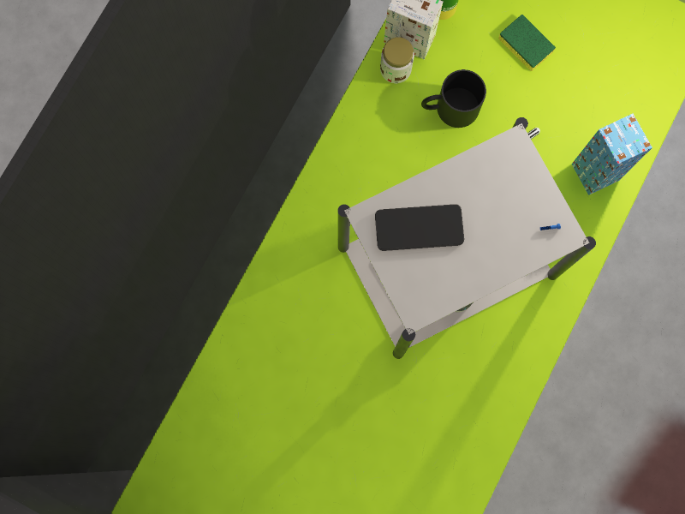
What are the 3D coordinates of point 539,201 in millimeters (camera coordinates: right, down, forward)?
(330, -93, 1696)

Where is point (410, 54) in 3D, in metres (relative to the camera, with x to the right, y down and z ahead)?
(0.132, -0.393, 1.960)

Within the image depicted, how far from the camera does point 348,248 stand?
1977 mm

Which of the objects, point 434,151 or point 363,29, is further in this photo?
point 363,29

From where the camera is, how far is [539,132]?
202.0 cm

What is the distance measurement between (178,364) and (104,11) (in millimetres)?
1450

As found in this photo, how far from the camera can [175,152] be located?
205.7 centimetres

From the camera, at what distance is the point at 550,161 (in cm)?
201.9

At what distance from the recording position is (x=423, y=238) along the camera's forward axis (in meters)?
1.675

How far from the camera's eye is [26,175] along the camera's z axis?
1443 millimetres

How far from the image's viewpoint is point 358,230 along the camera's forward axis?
1.685 metres

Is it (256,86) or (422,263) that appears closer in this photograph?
(422,263)

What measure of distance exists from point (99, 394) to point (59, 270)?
0.747 metres

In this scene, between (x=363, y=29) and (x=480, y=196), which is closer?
(x=480, y=196)

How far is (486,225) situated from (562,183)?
1.276 feet

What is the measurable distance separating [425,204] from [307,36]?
109.8cm

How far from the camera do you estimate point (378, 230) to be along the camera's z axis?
1677mm
